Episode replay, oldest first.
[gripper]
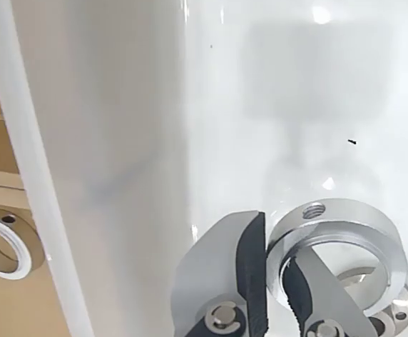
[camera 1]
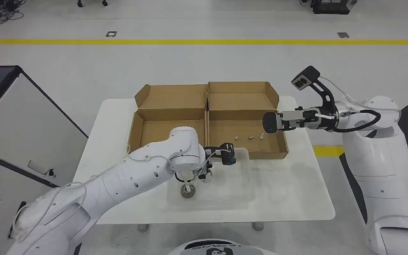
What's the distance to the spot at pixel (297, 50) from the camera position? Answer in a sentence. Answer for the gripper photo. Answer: The spot at pixel (297, 50) sits 0.165m from the camera.
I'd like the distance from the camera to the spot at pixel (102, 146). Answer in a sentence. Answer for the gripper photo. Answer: Seen from the camera, the spot at pixel (102, 146) lies at a depth of 0.140m.
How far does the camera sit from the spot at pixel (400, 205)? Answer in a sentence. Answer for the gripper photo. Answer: Along the camera's viewing axis, the spot at pixel (400, 205) is 0.167m out.
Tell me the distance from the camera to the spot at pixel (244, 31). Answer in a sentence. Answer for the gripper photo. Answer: The scene depth at the spot at pixel (244, 31) is 0.171m.
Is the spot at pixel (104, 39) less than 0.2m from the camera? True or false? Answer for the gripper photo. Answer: true
